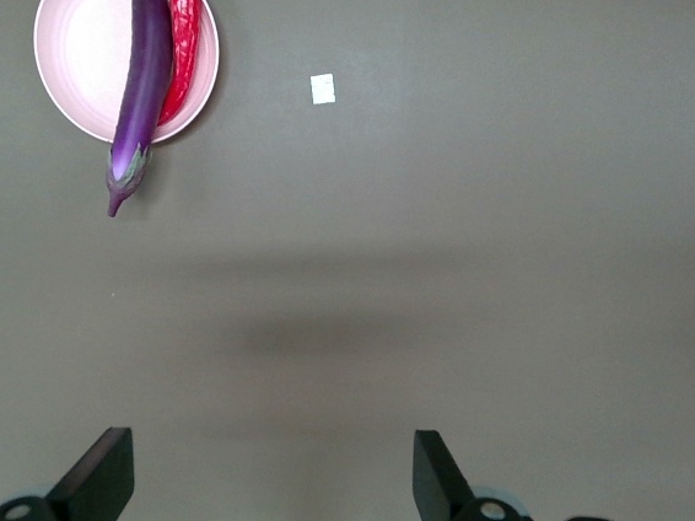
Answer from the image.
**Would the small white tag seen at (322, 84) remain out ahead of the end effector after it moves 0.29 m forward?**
Yes

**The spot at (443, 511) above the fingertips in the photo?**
No

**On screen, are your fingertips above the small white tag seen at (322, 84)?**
No

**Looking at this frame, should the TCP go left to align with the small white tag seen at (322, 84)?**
No

